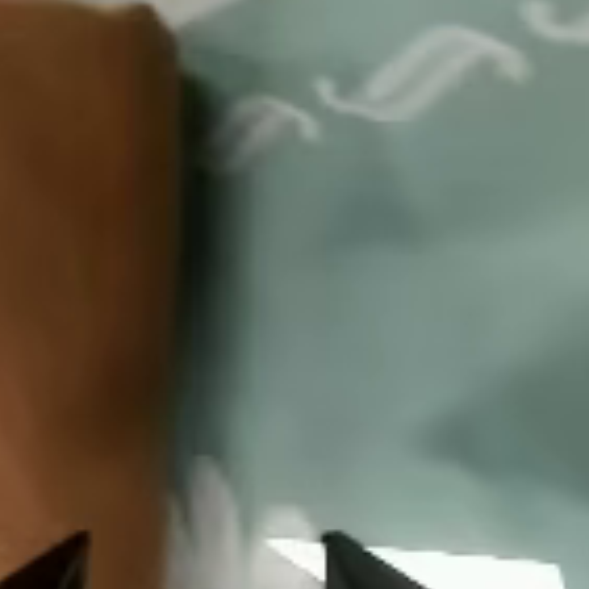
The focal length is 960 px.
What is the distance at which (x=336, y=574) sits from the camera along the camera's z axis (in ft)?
0.577

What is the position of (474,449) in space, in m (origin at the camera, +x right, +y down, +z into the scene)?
(0.030, 0.026, 0.160)

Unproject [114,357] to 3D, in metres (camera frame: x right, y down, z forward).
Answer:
(-0.035, 0.012, 0.185)

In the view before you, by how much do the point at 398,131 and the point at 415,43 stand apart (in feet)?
0.042

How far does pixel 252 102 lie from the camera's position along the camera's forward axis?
0.531 ft

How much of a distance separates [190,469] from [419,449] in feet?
0.206

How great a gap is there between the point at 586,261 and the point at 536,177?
0.013 meters

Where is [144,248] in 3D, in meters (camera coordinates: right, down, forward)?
(-0.028, -0.008, 0.175)

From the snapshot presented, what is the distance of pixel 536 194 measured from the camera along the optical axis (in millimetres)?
138

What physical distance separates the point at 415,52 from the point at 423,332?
4.4 cm

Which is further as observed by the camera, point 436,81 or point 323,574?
point 323,574

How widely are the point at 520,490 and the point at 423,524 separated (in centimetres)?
2.3

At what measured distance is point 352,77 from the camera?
0.149 meters

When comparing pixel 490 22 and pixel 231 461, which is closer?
pixel 490 22

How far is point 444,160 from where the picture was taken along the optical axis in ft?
0.474

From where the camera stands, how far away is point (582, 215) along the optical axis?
0.442 feet

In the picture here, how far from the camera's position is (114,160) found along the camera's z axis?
0.548ft

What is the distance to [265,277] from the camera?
6.87 inches

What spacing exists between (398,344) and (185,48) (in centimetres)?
6.2

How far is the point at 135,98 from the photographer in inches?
6.41
